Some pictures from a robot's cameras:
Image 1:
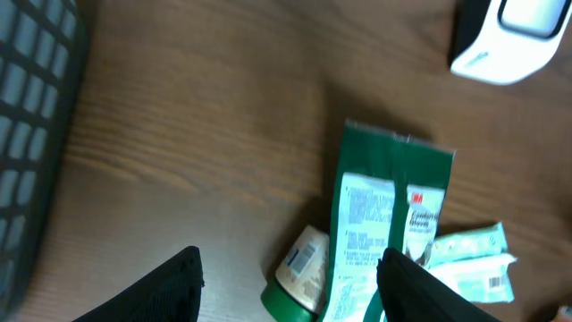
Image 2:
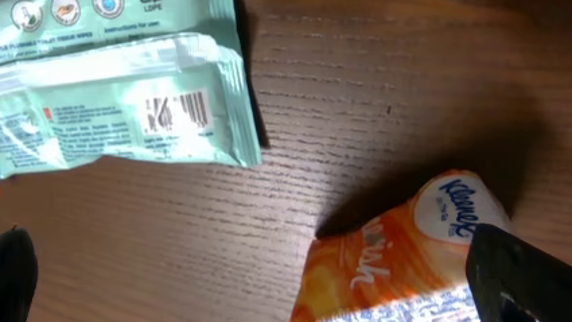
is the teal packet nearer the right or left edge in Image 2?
left
